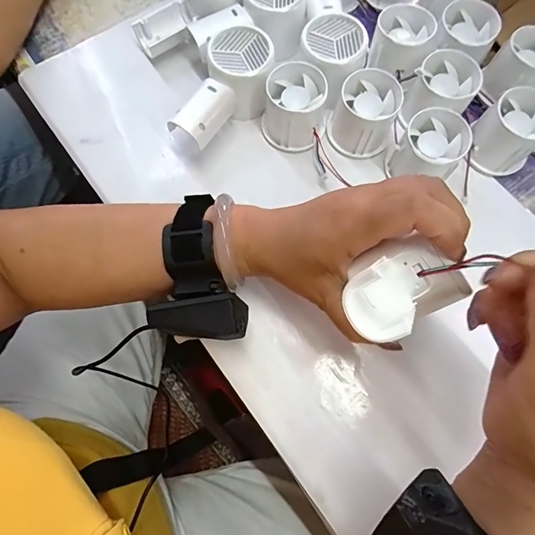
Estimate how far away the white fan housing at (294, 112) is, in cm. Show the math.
Endpoints: (294, 60), (294, 152)
True size ≈ 8.1 cm
Apparent size = 152 − 60 = 92 px
Focal length ≈ 390 px
Depth = focal length × true size / apparent size = 390 × 8.1 / 92 = 34.3 cm
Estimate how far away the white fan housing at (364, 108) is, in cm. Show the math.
Endpoints: (380, 69), (348, 157)
True size ≈ 8.2 cm
Apparent size = √((380 − 348)² + (157 − 69)²) = 94 px
Depth = focal length × true size / apparent size = 390 × 8.2 / 94 = 34.0 cm
